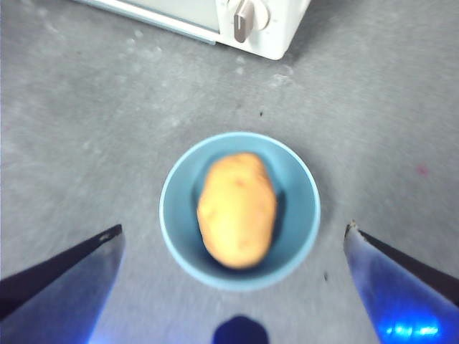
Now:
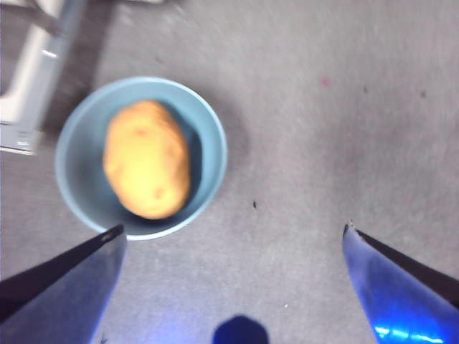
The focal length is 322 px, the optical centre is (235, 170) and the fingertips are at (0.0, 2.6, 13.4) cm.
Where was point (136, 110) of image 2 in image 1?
[239, 161]
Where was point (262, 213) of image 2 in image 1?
[332, 288]
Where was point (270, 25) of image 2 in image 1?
[375, 103]
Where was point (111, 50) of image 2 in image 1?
[220, 96]
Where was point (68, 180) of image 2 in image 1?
[165, 214]
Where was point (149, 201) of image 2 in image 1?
[231, 250]
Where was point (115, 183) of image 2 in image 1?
[205, 226]
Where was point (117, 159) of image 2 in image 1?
[212, 204]
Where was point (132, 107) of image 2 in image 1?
[236, 158]
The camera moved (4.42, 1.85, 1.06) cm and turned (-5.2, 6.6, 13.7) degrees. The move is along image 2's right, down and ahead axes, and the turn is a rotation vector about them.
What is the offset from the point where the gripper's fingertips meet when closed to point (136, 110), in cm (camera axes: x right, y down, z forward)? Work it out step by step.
Match in image 1: (239, 161)
Lens distortion: small
Without the rotation = (239, 161) rotated by (5.2, -6.6, -13.7) degrees = (196, 135)
Parallax in x = 196 - 136 = 60 px
Pixels from centre = 196 - 235 = -39 px
Depth = (focal length × move right - pixels from centre × move ahead) / parallax = (322 × 4.42 - (-39) × 1.06) / 60 = (1423.24 - (-41.34)) / 60 = 1464.58 / 60 = 24.4 cm
Right of the camera = (x - centre x) × depth / focal length = (136 - 235) × 24.4 / 322 = -7.5 cm
Down from the camera = (y - centre y) × depth / focal length = (110 - 170) × 24.4 / 322 = -4.5 cm
Offset = (right, down, depth) - fingertips = (-7.5, -4.5, 24.4) - (0.0, 2.6, 13.4) = (-7.5, -7.1, 11.0) cm
Would the fingertips close on that exact spot? no
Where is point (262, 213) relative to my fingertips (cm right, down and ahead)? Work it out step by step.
Match in image 1: (332, 288)
Lens distortion: small
Without the rotation = (332, 288) rotated by (5.2, -6.6, -13.7) degrees = (311, 233)
Parallax in x = 311 - 262 = 49 px
Pixels from centre = 311 - 235 = 76 px
Depth = (focal length × move right - pixels from centre × move ahead) / parallax = (322 × 4.42 - 76 × 1.06) / 49 = (1423.24 - 80.56) / 49 = 1342.68 / 49 = 27.4 cm
Right of the camera = (x - centre x) × depth / focal length = (262 - 235) × 27.4 / 322 = 2.3 cm
Down from the camera = (y - centre y) × depth / focal length = (213 - 170) × 27.4 / 322 = 3.7 cm
Offset = (right, down, depth) - fingertips = (2.3, 3.7, 27.4) - (0.0, 2.6, 13.4) = (2.3, 1.1, 14.0) cm
Would the fingertips close on that exact spot? no
